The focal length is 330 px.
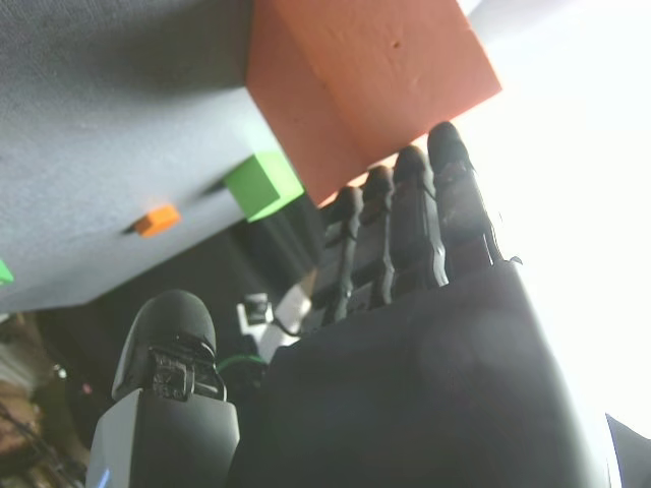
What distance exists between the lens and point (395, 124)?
0.569 feet

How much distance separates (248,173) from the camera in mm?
425

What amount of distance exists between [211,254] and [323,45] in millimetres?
749

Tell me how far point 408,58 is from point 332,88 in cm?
4.6

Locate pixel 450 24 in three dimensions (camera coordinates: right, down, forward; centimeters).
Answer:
(5.6, -12.8, 18.1)

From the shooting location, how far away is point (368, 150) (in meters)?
0.17

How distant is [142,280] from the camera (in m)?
0.79

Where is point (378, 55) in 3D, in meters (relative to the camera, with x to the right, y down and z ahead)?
(0.016, -0.105, 0.173)

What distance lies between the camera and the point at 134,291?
780mm

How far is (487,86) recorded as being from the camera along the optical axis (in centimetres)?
19.2

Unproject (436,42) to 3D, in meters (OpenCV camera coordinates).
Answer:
(0.048, -0.118, 0.180)

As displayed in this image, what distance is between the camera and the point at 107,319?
0.77 metres

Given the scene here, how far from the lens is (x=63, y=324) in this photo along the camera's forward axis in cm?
76.1

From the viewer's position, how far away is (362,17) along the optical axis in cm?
17.0
